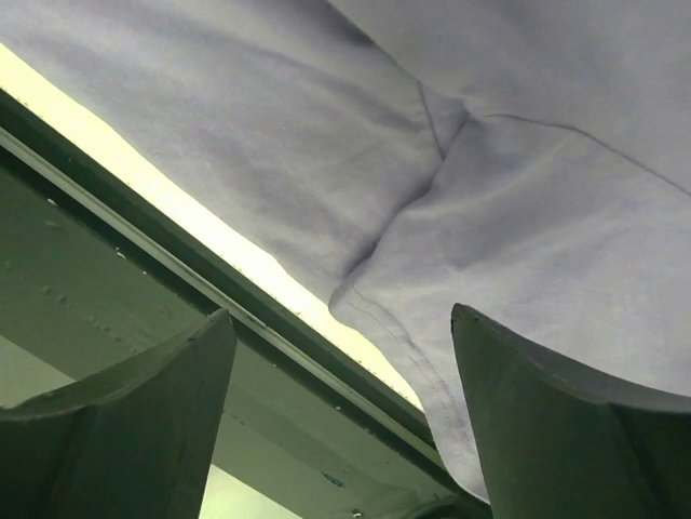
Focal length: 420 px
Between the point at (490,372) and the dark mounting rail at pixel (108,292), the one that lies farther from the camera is the dark mounting rail at pixel (108,292).
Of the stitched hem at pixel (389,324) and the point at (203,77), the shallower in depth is the point at (203,77).
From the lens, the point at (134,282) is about 9 inches away.
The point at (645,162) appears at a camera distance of 6 inches.
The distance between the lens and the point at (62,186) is 8 inches.
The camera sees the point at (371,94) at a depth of 6 inches.
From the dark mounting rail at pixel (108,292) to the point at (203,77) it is 5 inches.
